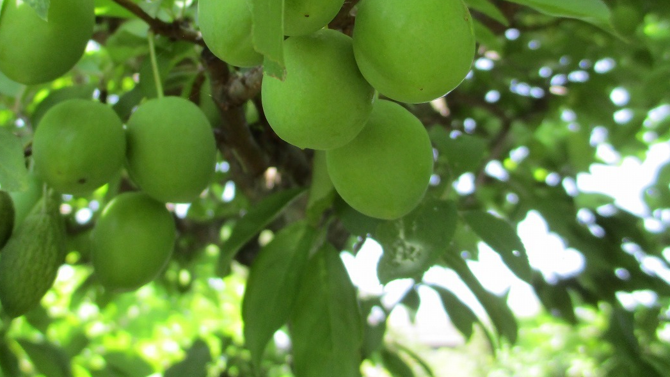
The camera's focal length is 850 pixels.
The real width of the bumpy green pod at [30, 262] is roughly 1.8 centimeters.
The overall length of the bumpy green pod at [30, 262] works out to 3.4 centimeters.
